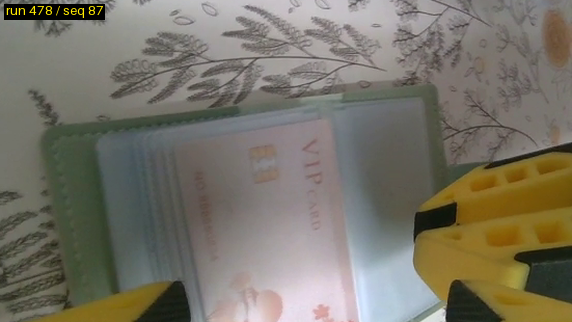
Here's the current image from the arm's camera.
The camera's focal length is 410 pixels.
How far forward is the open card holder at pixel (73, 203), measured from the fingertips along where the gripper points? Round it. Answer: approx. 1 in
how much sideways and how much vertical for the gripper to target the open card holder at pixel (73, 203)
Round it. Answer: left by 3 in, up by 0 in
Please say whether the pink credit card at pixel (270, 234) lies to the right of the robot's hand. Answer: no
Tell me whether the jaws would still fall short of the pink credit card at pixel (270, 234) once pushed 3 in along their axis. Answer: no
